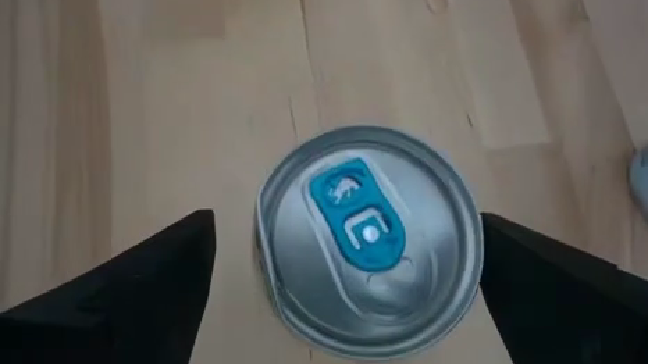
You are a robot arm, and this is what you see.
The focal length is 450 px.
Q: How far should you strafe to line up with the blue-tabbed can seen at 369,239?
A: right by 0.2 cm
